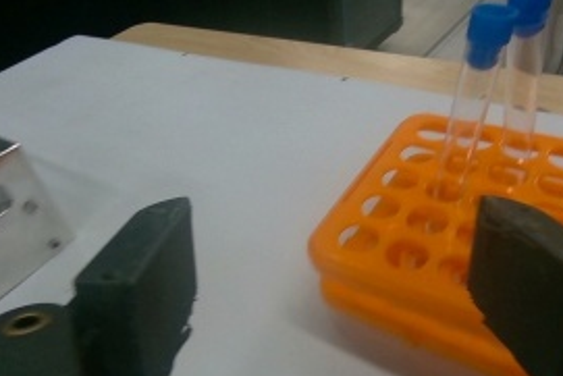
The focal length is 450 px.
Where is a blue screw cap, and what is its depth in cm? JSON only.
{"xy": [493, 19], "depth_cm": 15.8}
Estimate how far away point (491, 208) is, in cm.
9.5
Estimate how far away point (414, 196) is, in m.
0.21
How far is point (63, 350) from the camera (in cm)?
6.2
